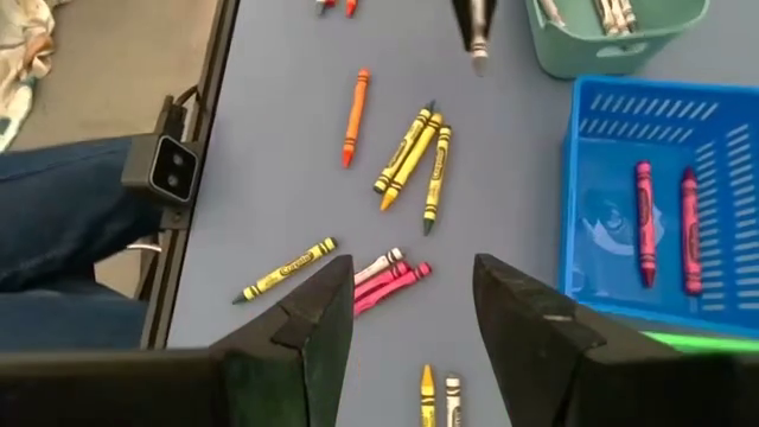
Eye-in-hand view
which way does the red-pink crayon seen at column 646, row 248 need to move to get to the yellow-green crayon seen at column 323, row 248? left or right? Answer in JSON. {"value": "left"}
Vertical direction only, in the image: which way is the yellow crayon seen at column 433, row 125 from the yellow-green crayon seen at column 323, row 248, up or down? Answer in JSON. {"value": "up"}
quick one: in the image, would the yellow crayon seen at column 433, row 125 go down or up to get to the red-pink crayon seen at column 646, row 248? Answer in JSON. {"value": "down"}
